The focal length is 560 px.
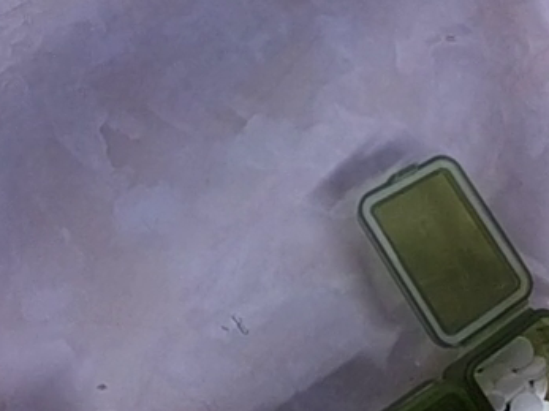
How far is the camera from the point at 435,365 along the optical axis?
0.132m

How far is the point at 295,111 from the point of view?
153mm

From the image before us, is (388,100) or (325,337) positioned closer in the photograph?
(325,337)

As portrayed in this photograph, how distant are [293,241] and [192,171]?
32mm

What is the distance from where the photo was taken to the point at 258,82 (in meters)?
0.155

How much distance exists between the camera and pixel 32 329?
0.422ft

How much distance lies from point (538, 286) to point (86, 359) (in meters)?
0.119

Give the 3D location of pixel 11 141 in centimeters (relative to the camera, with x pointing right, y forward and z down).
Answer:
(-7.4, 14.4, -1.7)

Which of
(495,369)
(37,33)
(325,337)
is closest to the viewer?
(495,369)

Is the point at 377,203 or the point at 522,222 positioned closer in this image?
the point at 377,203

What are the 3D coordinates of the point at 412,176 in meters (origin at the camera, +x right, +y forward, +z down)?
(0.032, 0.128, -0.007)

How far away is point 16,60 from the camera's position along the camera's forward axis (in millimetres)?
153

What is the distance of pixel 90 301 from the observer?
13.2cm

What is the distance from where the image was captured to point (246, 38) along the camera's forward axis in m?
0.160

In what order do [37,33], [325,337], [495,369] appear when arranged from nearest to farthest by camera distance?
[495,369]
[325,337]
[37,33]

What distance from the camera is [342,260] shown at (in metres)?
0.140

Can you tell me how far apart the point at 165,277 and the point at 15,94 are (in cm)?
7.0

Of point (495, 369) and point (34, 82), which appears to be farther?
point (34, 82)

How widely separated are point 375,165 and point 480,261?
0.135 ft

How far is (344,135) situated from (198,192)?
0.042 meters

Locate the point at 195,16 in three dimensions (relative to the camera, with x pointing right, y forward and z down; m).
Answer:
(-0.025, 0.161, -0.056)

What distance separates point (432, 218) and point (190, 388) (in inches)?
2.73

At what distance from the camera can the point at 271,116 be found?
0.152m
